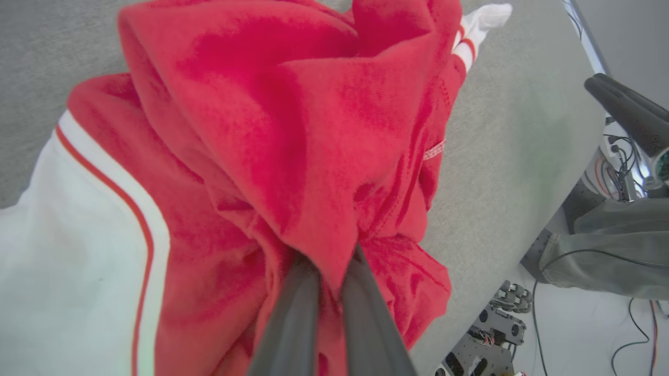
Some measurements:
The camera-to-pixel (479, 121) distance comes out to 24.5 cm.
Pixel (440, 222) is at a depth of 21.4 cm.
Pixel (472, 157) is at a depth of 23.6 cm.
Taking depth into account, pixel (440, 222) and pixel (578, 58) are 39.3 cm apart.
